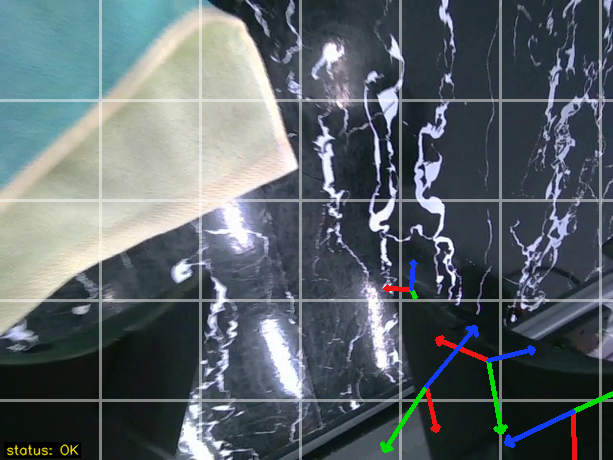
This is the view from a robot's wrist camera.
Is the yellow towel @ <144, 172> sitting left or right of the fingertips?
The yellow towel @ <144, 172>? left.

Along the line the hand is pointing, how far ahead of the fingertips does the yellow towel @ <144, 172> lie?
The yellow towel @ <144, 172>: 6.0 centimetres.

